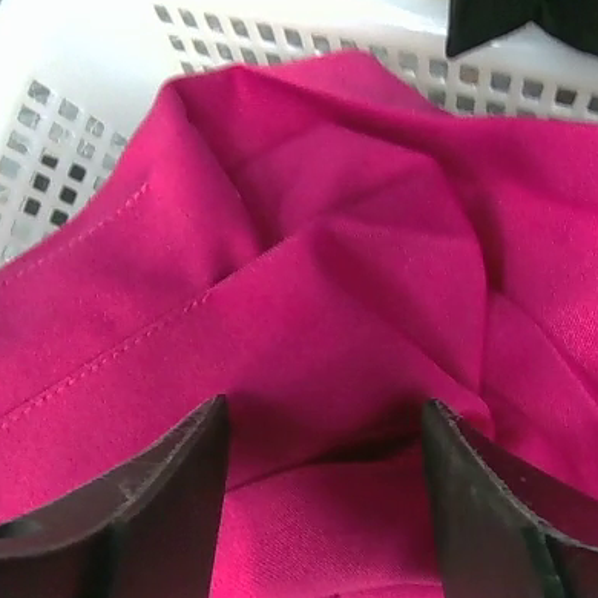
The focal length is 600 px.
Find the left/right offset of the magenta garment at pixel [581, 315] relative to the tips of the gripper. Give it in cm.
The lateral move that lines the hand up with the magenta garment is 7.0 cm to the right.

What's the z-distance of the magenta garment from the camera in cm?
The distance between the lens and the magenta garment is 16.4 cm.

